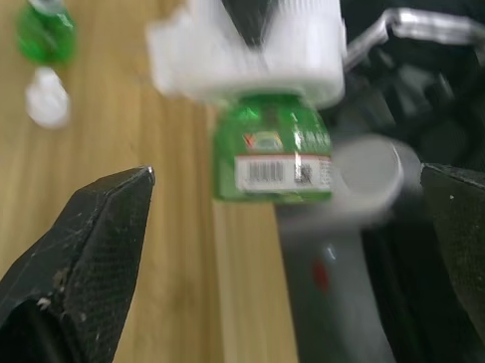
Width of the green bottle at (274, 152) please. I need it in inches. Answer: Approx. 1.6in
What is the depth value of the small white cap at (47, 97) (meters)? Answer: Approx. 0.280m
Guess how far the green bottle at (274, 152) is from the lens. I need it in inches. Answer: Approx. 5.0in
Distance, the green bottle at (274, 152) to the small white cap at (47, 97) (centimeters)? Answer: Approx. 22.0cm
